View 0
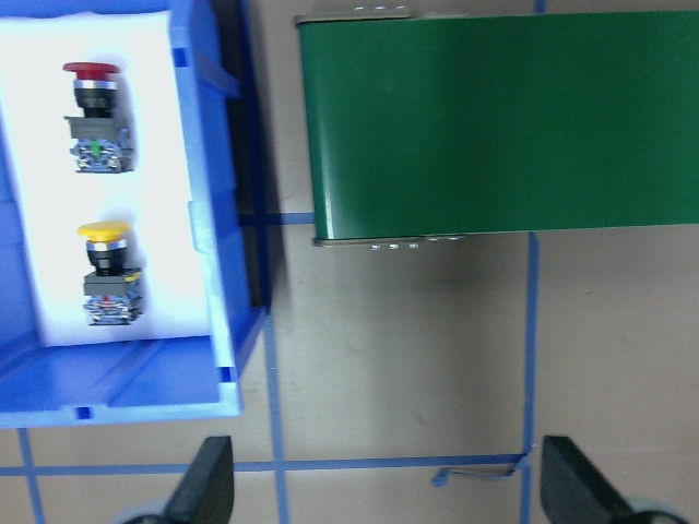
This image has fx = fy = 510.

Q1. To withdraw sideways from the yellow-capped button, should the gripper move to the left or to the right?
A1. right

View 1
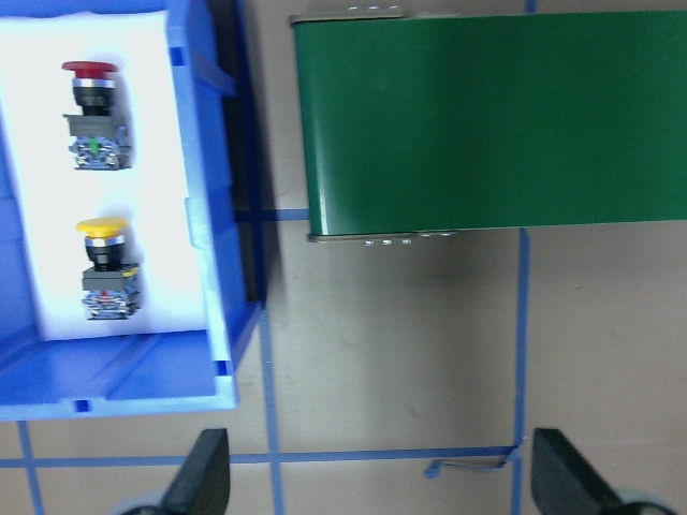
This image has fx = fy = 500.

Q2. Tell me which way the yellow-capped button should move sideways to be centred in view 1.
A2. right

